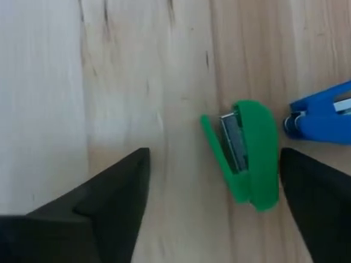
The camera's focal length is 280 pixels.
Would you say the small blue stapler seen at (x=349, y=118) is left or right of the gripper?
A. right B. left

A

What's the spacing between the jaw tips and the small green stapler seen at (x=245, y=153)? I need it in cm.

1.5 cm

